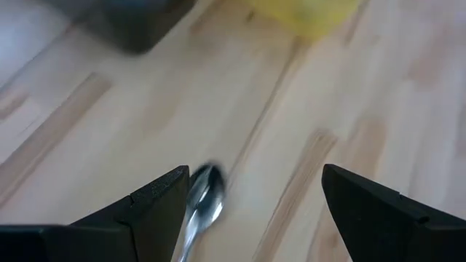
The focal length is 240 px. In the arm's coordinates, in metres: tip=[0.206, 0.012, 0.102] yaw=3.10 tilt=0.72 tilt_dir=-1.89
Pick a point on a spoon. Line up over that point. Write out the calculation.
Spoon: at (202, 206)
Spot straight below the gripper: (220, 193)
Offset right in the image ≈ -0.015 m
Offset up in the image ≈ -0.010 m
Image right, in the arm's axes = (cos(yaw), sin(yaw)) = (cos(3.10), sin(3.10)) = (-0.999, 0.042)
Image up, in the arm's axes = (-sin(yaw), cos(yaw)) = (-0.042, -0.999)
Move = offset right × image right + offset up × image up = -0.015 × (-0.999, 0.042) + (-0.010) × (-0.042, -0.999) = (0.015, 0.009) m
Goal = tip + move = (0.206, 0.012) + (0.015, 0.009) = (0.221, 0.021) m
Distance to move = √(0.015² + 0.009²) = 0.017 m
Lined up before the move (within 0.02 m)? 0.017 < 0.02, so yes
